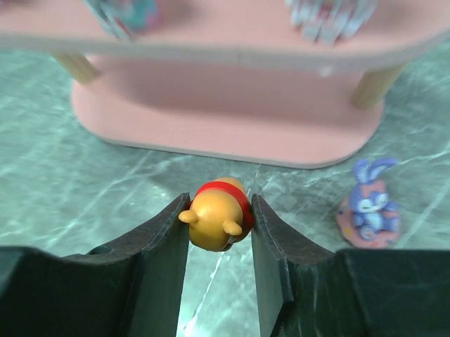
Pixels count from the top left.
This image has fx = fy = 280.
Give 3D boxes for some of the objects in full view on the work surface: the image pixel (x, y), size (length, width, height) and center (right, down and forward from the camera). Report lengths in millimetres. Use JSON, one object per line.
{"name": "purple rabbit figurine", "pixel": [368, 204], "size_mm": [64, 44, 76], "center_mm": [143, 33, 266]}

